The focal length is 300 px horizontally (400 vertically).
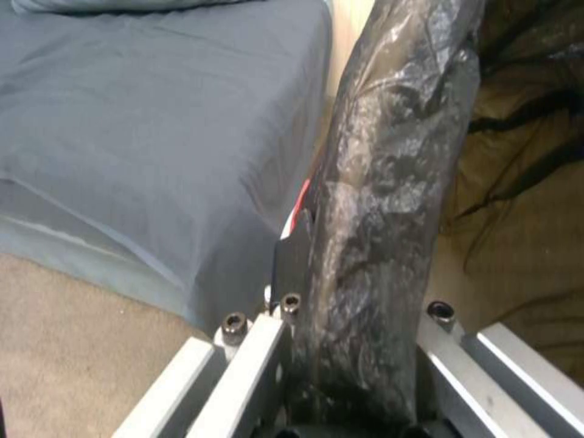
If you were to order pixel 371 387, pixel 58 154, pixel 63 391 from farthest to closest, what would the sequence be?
pixel 63 391 > pixel 58 154 > pixel 371 387

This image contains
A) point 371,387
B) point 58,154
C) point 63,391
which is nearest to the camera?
point 371,387

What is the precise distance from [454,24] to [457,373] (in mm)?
64

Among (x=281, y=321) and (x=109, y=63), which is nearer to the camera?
(x=281, y=321)

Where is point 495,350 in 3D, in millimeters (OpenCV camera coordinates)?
(53, 25, 78)

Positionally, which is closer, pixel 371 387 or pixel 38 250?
pixel 371 387

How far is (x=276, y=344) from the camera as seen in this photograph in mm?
86

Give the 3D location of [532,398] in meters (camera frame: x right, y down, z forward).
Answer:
(0.055, 0.030, 0.068)

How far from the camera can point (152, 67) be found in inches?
20.98

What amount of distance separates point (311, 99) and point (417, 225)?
23.81 inches

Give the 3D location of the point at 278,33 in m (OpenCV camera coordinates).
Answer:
(-0.029, -0.304, 0.628)

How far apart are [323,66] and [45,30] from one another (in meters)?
0.627

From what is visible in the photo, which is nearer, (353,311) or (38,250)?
(353,311)

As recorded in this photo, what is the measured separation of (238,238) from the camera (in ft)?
1.227

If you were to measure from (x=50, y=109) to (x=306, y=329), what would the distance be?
1.788 ft

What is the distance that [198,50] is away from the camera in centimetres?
57.7

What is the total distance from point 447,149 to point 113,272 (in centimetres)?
65.0

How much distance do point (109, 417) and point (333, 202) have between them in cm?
59.0

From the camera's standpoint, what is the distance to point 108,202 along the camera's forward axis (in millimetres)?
349

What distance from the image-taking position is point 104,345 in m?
0.577

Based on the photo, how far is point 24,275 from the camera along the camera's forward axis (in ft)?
2.193

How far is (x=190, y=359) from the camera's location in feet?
0.271

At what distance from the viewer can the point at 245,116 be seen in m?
0.439
